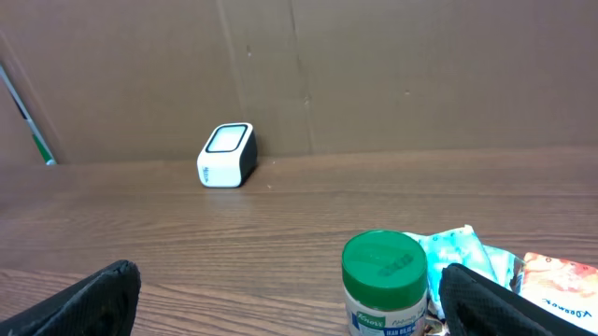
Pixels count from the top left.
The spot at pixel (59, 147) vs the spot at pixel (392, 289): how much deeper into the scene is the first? 667 mm
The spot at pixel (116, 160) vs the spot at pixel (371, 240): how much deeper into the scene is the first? 580 mm
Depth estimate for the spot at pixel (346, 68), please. 557 mm
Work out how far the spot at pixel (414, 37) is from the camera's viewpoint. 505 mm
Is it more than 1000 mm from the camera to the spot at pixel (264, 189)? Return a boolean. false
